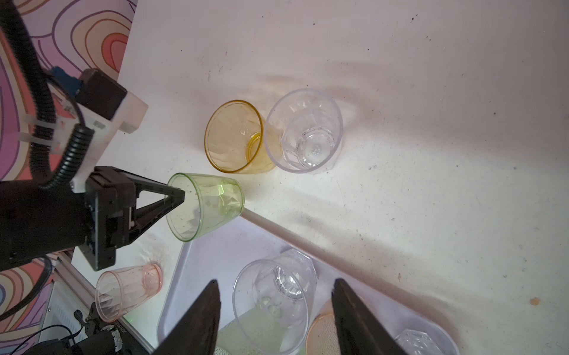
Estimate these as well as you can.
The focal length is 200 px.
> Keeping the tray at <214, 256> where it is, which way must the pink translucent tumbler be moved to reach it, right or left?
right
> width of the pink translucent tumbler less than 4 inches? (yes/no)
yes
